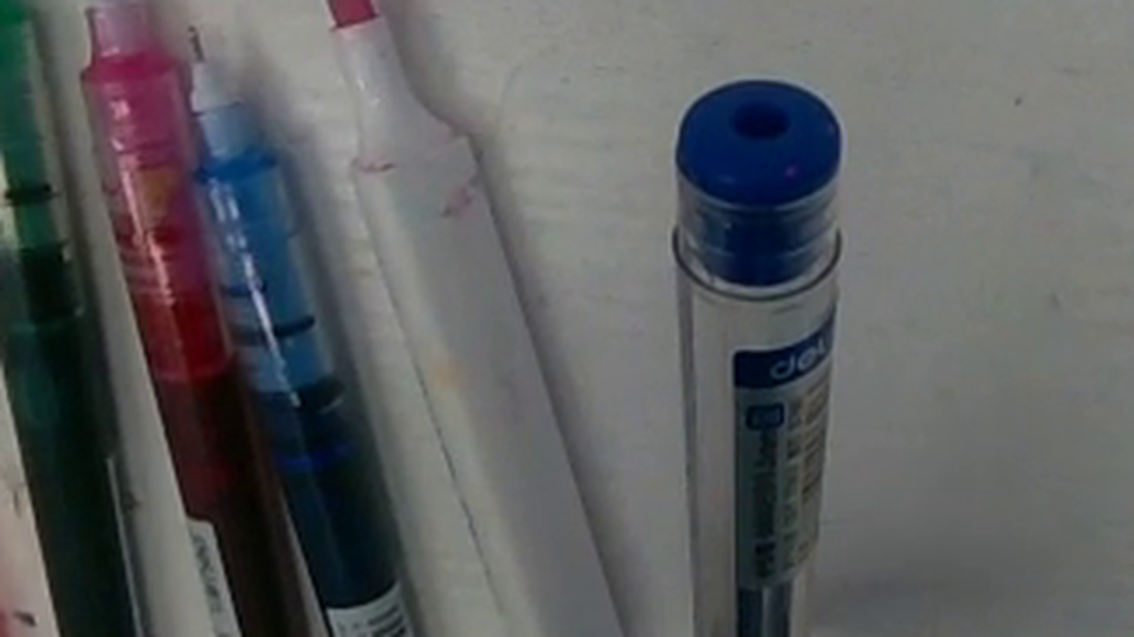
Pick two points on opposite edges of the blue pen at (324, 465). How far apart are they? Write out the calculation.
Real span ≈ 1.0 cm
Endpoints: (281, 480), (371, 451)
Apparent span = √((371 − 281)² + (480 − 451)²) = 95 px
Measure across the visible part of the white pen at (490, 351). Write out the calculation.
Real span ≈ 1.2 cm
Endpoints: (422, 372), (529, 339)
Apparent span = √((529 − 422)² + (372 − 339)²) = 112 px
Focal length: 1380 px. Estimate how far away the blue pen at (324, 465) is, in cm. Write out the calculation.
Depth = focal length × real span ÷ apparent span = 1380 × 1.0 ÷ 95 = 14.5 cm
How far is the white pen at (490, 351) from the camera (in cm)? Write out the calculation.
Depth = focal length × real span ÷ apparent span = 1380 × 1.2 ÷ 112 = 14.8 cm
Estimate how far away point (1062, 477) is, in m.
0.150
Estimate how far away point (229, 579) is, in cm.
16.0
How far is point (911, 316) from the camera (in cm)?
14.4
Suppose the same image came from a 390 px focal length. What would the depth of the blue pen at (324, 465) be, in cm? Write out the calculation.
Depth = focal length × real span ÷ apparent span = 390 × 1.0 ÷ 95 = 4.1 cm
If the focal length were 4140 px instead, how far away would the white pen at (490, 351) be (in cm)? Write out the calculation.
Depth = focal length × real span ÷ apparent span = 4140 × 1.2 ÷ 112 = 44.4 cm
